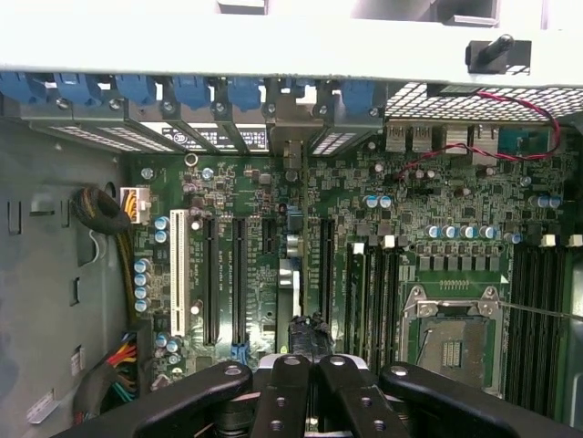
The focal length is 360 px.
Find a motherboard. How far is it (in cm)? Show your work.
Position in the image: (407, 260)
Opposite edges: (135, 273), (565, 267)
Apparent span = √((565 − 135)² + (273 − 267)²) = 430 px
Real span ≈ 31.0 cm
Distance = focal length × real span ÷ apparent span = 360 × 31.0 ÷ 430 = 26.0 cm
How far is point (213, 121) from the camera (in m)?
0.15
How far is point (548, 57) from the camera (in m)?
0.10
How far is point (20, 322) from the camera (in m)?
0.15
